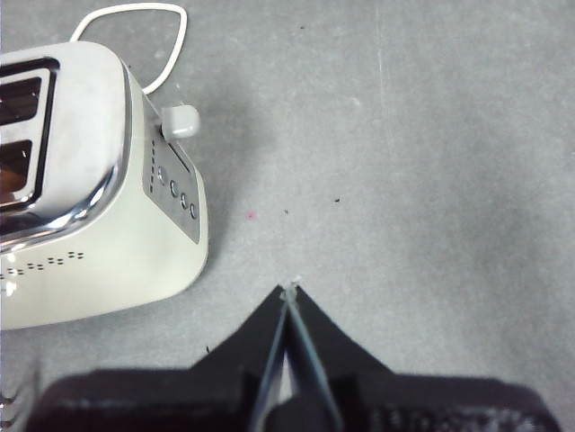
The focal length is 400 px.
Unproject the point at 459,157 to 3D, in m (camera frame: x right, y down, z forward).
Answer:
(0.165, -0.057, 0.408)

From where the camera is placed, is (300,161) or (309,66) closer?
(300,161)

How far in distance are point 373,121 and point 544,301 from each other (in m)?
0.234

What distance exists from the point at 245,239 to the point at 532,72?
0.354m

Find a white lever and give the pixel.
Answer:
(180, 121)

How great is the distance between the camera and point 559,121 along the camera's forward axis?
0.410 metres

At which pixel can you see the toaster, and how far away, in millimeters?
[98, 226], 239 millimeters

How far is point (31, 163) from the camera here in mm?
243

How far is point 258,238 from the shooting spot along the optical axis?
40.1 cm

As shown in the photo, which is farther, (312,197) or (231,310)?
(312,197)

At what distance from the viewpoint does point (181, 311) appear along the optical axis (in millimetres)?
381

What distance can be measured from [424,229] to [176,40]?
1.287ft

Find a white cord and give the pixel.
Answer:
(135, 7)

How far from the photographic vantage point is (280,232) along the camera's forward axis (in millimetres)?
400

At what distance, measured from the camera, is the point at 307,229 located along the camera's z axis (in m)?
0.398

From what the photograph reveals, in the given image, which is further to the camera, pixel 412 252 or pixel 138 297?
pixel 412 252

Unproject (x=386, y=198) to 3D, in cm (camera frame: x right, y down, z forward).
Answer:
(9.1, -1.6, 40.0)

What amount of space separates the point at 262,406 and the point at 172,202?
0.810ft

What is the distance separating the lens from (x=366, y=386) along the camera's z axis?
0.186ft

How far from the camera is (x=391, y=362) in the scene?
1.117ft
